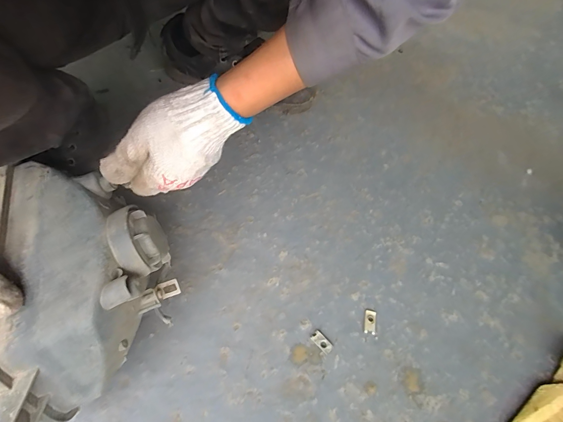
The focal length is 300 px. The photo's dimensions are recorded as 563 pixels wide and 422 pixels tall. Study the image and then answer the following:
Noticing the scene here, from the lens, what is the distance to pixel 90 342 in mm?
228

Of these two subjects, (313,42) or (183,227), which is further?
(183,227)

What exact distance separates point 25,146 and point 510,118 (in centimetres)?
67.1

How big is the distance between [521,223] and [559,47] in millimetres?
481

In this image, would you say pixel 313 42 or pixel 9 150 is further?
pixel 9 150

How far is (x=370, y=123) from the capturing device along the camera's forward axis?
1.599 ft

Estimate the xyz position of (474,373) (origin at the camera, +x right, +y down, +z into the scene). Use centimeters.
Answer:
(19.7, 16.6, 30.8)

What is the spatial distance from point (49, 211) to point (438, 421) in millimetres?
405

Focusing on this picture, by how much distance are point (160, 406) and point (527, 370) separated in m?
0.372

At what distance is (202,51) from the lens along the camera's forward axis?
16.32 inches

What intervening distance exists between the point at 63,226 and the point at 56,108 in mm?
131

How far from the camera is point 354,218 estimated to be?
395mm

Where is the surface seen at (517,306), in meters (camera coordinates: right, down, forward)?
(0.269, 0.110, 0.344)

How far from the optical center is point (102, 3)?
0.945ft

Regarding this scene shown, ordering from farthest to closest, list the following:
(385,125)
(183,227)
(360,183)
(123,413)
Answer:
(385,125)
(360,183)
(183,227)
(123,413)

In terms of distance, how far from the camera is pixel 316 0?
0.219 metres

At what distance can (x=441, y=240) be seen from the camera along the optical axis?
38.2 cm

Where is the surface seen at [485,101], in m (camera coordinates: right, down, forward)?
(0.353, -0.189, 0.520)

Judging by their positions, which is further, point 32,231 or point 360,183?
point 360,183

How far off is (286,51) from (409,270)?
279 mm

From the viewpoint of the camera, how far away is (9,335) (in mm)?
220

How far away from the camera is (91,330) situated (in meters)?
0.224

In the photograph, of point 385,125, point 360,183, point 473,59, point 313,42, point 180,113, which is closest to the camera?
point 313,42
